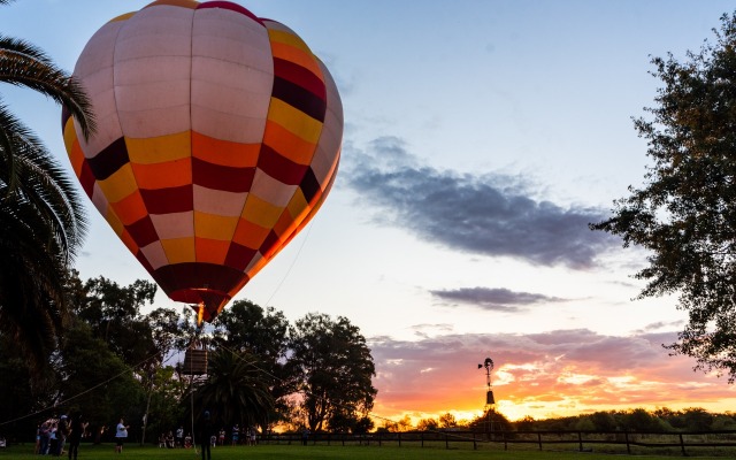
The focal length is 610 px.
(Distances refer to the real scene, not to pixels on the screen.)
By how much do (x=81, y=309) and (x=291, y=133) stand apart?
55.2 metres

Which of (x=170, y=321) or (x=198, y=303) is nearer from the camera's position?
(x=198, y=303)

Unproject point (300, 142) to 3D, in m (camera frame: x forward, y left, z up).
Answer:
(19.42, 2.15, 2.81)

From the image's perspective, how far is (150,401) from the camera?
56.8 meters

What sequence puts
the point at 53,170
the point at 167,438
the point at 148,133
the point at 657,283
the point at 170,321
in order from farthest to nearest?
1. the point at 170,321
2. the point at 167,438
3. the point at 657,283
4. the point at 148,133
5. the point at 53,170

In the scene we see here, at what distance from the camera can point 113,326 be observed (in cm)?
6825

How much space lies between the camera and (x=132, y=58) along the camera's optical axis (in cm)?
1811

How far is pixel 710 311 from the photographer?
22.9m

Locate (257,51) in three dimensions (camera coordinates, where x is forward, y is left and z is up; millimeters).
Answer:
(19062, 3476, 5601)

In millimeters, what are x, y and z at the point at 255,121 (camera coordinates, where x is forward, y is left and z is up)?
(18344, 3380, 3276)

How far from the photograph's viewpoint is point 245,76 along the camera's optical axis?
18.5 metres

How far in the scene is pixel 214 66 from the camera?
1812cm

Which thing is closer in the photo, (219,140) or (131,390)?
(219,140)

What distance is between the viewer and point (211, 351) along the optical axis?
197 feet

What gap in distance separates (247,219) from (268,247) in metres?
1.57

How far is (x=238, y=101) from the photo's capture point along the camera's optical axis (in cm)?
1816

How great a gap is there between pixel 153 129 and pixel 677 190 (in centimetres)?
1832

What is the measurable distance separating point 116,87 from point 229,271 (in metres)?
6.39

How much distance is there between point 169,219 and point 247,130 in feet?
11.6

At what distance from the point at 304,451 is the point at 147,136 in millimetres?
19559

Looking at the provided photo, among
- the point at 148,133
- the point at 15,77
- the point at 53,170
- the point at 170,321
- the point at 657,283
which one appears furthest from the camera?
the point at 170,321

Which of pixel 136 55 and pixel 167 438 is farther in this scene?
pixel 167 438

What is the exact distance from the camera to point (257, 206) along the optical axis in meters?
18.9
